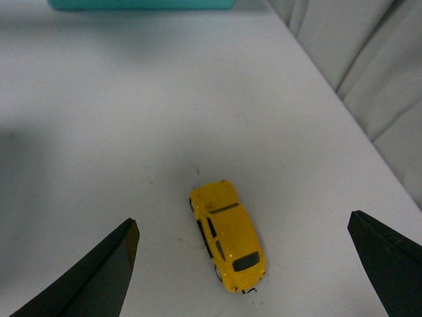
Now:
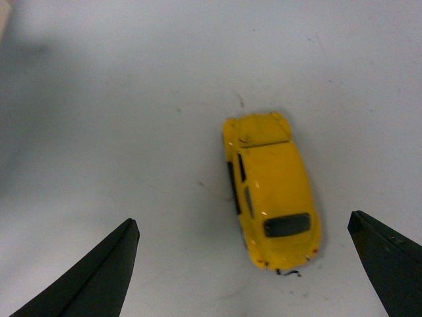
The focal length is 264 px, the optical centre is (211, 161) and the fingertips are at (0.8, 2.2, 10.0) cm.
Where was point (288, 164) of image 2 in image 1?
[241, 221]
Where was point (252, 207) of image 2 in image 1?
[223, 254]
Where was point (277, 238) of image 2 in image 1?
[242, 270]
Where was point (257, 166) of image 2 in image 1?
[222, 225]
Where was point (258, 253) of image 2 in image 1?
[230, 282]
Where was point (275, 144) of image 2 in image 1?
[231, 208]
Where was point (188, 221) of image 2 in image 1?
[176, 269]
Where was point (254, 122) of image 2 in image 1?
[212, 190]
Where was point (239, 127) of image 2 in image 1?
[203, 196]
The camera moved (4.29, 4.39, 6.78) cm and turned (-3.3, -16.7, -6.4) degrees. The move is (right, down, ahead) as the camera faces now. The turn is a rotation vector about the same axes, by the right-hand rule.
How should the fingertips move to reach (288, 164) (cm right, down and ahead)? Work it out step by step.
Match in image 1: (241, 221)
Lens distortion: small
Without the rotation = (241, 221) rotated by (3.3, 16.7, 6.4) degrees = (316, 217)
Disparity in y = 217 - 164 = 53 px
Pixels from centre = 217 - 161 = 56 px
Depth = (focal length · move down - pixels from centre · move ahead) / disparity = (264 · 4.39 - 56 · 6.78) / 53 = (1158.96 - 379.68) / 53 = 779.28 / 53 = 14.7 cm
Right of the camera = (x - centre x) · depth / focal length = (288 - 211) · 14.7 / 264 = 4.3 cm
Down from the camera = (y - centre y) · depth / focal length = (164 - 161) · 14.7 / 264 = 0.2 cm
Offset = (right, down, depth) - fingertips = (4.3, 0.2, 14.7) - (0.8, 2.2, 10.0) = (3.5, -2.0, 4.7) cm
Would the fingertips close on that exact spot? no
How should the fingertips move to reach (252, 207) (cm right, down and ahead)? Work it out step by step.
Match in image 1: (223, 254)
Lens distortion: small
Without the rotation = (223, 254) rotated by (3.3, 16.7, 6.4) degrees = (292, 247)
Disparity in x = 292 - 252 = 40 px
Pixels from centre = 292 - 211 = 81 px
Depth = (focal length · move right - pixels from centre · move ahead) / disparity = (264 · 4.29 - 81 · 6.78) / 40 = (1132.56 - 549.18) / 40 = 583.38 / 40 = 14.6 cm
Right of the camera = (x - centre x) · depth / focal length = (252 - 211) · 14.6 / 264 = 2.3 cm
Down from the camera = (y - centre y) · depth / focal length = (207 - 161) · 14.6 / 264 = 2.5 cm
Offset = (right, down, depth) - fingertips = (2.3, 2.5, 14.6) - (0.8, 2.2, 10.0) = (1.5, 0.3, 4.6) cm
Would the fingertips close on that exact spot? no
